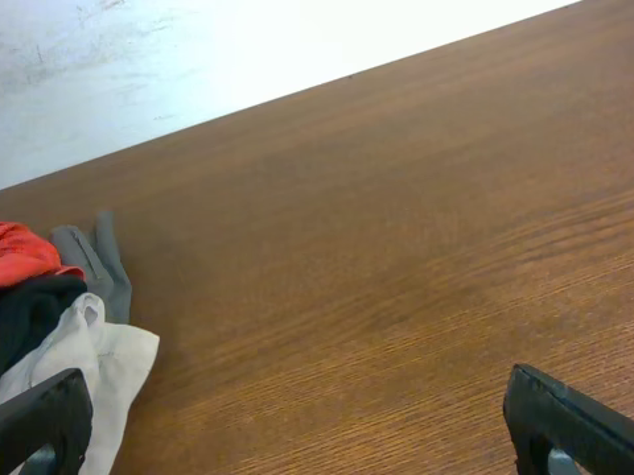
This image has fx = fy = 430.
Does the spot at pixel (229, 260) fall at a range of less than 20 centimeters from the camera?
A: Yes
B: No
B
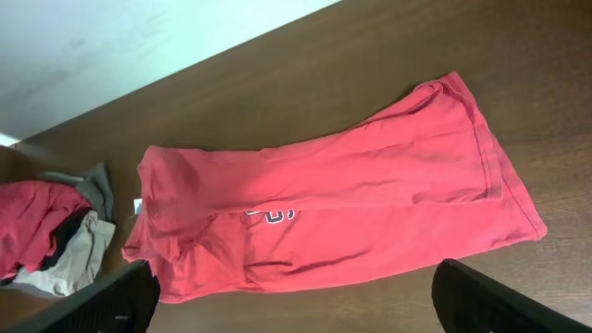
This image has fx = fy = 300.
Does the spot at pixel (335, 74) fall at a range of less than 30 centimeters from the camera?
A: No
B: Yes
A
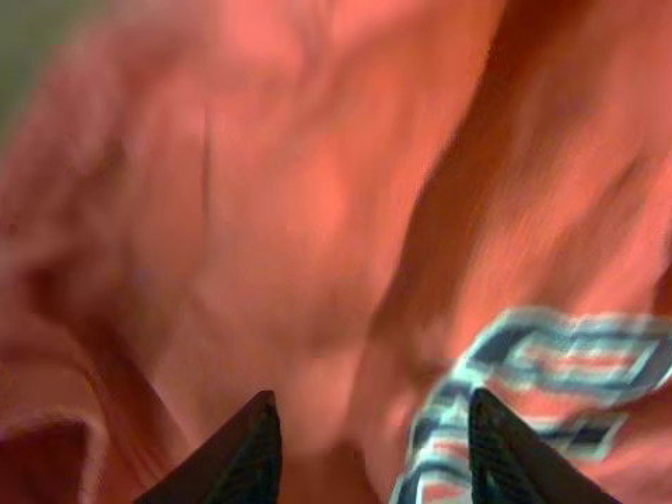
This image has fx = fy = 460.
Does the spot at pixel (536, 25) fall at a range of less than 4.4 centimeters from the camera?
A: Yes
B: No
B
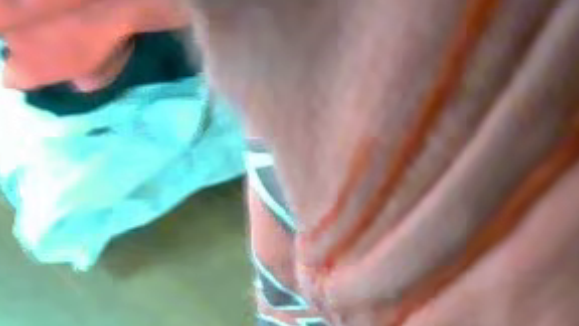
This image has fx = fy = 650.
Does the spot at pixel (125, 83) fall at a range of less than 20 centimeters from the camera?
A: Yes
B: No
B
